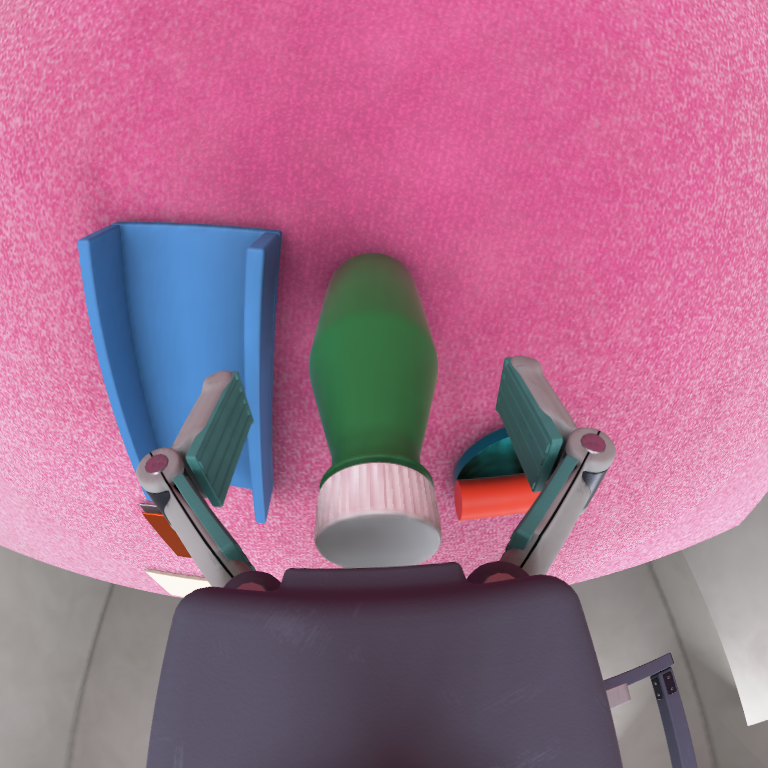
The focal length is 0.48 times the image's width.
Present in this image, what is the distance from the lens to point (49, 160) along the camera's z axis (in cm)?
14.7

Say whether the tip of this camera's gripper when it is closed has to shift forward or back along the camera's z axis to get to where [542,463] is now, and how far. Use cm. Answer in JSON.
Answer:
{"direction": "back", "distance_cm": 3.6}

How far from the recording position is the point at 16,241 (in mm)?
174

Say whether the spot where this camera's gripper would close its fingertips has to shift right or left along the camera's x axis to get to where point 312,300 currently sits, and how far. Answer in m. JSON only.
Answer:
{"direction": "left", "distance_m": 0.041}

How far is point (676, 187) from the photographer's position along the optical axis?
0.583 feet

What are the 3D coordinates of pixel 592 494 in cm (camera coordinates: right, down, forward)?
(6.1, 3.2, 9.4)

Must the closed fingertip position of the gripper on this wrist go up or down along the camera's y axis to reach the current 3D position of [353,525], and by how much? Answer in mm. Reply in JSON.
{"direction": "down", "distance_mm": 32}

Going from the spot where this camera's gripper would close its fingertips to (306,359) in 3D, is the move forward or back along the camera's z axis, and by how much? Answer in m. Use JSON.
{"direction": "forward", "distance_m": 0.119}

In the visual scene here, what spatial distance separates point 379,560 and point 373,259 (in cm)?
15.6

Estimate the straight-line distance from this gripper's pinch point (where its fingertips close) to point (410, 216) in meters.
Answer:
0.12

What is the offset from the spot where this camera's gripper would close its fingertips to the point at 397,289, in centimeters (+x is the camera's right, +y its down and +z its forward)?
(1.1, -4.5, 3.0)

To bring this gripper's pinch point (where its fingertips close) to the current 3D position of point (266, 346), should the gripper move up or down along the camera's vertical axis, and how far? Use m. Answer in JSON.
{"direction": "up", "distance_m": 0.025}

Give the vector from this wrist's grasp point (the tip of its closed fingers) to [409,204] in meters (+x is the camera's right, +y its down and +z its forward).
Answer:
(0.019, -0.105, 0.059)

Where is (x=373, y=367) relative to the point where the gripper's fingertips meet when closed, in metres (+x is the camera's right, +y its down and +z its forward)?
(0.001, -0.007, -0.013)

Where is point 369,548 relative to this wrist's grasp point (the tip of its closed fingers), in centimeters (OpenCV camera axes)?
(0.1, 4.2, -4.5)

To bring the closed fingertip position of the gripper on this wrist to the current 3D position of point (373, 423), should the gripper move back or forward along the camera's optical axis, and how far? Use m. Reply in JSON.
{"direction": "back", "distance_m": 0.027}

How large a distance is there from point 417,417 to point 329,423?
2.9 cm

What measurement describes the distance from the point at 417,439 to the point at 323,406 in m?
0.04

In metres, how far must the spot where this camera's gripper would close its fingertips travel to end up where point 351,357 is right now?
0.02

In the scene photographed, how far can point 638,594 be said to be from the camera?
2.02 metres
